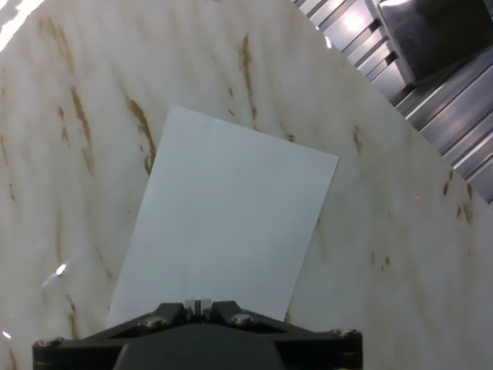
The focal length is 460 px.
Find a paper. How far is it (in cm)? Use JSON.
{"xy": [238, 185], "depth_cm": 55.8}
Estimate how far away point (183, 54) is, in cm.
55.1
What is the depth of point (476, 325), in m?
0.547
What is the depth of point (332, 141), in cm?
54.4
